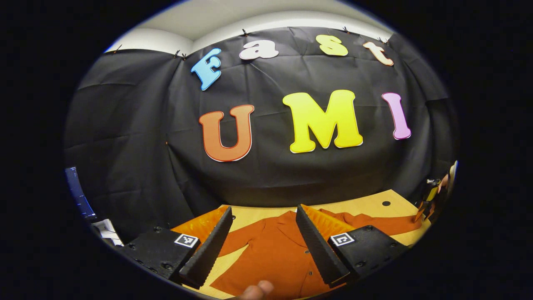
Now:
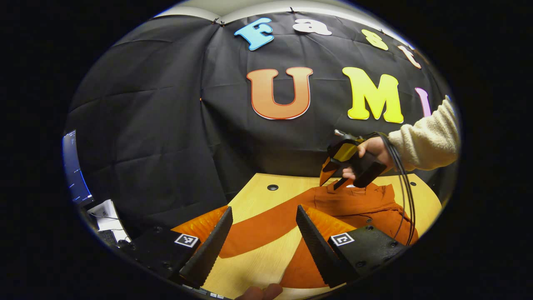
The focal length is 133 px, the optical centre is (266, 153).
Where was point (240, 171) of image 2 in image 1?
[209, 203]
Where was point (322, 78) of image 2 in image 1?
[263, 114]
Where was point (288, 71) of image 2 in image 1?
[232, 111]
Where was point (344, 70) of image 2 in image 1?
[285, 99]
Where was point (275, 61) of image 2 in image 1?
[222, 101]
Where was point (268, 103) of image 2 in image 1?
[217, 146]
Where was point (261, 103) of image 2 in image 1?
[211, 147]
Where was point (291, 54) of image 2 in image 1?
[235, 91]
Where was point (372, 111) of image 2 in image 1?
[319, 140]
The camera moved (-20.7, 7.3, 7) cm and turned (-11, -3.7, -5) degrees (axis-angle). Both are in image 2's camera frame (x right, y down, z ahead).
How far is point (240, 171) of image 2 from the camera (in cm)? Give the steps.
Same point in image 1: (209, 203)
Lens distortion: too large to triangulate
Estimated depth ≈ 76.7 cm
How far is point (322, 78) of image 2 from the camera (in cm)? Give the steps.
Same point in image 1: (263, 114)
Lens distortion: too large to triangulate
Estimated depth ≈ 47.1 cm
